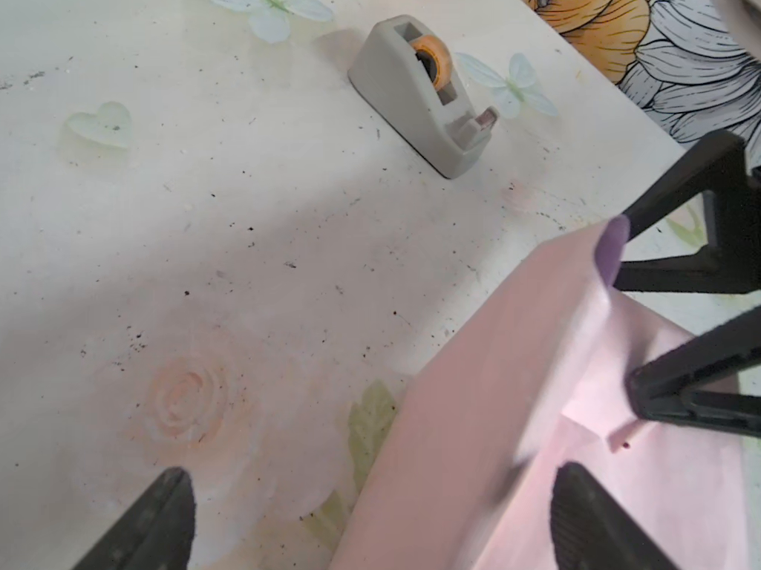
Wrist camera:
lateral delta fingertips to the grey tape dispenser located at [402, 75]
right 0.024 meters
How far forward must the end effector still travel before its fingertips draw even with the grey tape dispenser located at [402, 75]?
0.312 meters
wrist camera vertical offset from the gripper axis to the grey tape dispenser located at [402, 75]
up 0.006 meters
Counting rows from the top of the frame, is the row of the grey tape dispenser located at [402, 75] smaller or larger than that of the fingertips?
smaller
